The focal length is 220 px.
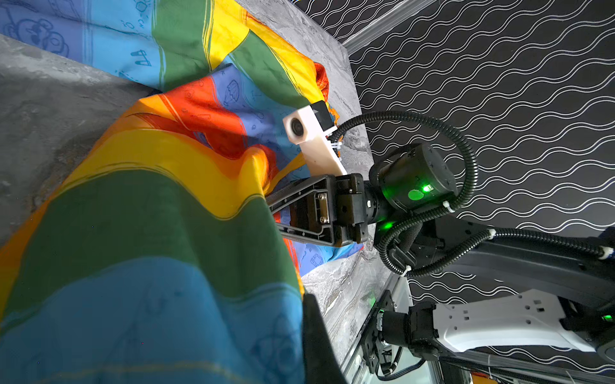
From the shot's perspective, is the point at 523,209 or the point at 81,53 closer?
the point at 81,53

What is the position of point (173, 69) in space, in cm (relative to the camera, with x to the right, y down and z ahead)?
(-13.0, -10.6, 21.5)

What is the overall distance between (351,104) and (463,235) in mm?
500

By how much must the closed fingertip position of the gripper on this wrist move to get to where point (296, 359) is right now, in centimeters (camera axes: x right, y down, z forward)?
(-0.1, -0.2, -3.1)

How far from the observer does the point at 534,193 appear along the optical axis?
1.762 ft

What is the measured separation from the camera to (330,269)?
413 millimetres

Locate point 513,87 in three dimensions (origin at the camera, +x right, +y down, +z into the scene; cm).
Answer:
(54.3, -22.5, 54.6)

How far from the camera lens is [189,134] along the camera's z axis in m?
0.21

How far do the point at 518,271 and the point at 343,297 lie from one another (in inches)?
10.82

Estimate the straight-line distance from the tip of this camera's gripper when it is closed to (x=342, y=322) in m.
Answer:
0.38

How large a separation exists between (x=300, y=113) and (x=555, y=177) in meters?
0.69

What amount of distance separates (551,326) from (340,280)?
29.6 centimetres

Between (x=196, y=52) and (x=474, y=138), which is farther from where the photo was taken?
(x=474, y=138)

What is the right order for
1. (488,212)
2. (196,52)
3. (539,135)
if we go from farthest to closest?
(488,212) > (539,135) > (196,52)

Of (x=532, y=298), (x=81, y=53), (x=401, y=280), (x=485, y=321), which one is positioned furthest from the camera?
(x=401, y=280)

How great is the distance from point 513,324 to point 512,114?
19.27 inches

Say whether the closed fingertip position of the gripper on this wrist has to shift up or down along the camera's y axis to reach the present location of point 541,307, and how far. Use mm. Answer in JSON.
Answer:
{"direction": "down", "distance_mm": 117}

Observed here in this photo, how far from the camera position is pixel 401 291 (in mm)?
686

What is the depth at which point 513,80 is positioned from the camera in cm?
54.6

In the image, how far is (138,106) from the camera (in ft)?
0.59

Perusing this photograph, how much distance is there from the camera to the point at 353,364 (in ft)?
1.32

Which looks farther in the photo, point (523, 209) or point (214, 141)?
point (523, 209)

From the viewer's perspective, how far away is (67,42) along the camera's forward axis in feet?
0.55

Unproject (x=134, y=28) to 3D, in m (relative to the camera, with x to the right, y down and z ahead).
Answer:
(-0.150, -0.128, 0.189)

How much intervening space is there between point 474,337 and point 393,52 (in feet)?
2.42

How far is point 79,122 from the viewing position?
0.17 m

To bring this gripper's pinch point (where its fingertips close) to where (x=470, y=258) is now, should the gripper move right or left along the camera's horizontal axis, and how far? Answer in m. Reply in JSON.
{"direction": "right", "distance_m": 0.203}
